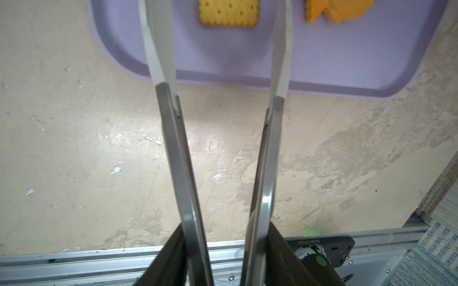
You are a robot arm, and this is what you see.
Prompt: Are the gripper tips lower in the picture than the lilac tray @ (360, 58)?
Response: yes

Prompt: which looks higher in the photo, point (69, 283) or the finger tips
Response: the finger tips

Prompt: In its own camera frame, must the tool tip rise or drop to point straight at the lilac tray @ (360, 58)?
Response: up

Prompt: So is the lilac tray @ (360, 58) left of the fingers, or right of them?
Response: right

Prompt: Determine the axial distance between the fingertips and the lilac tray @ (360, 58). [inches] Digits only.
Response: 5.1

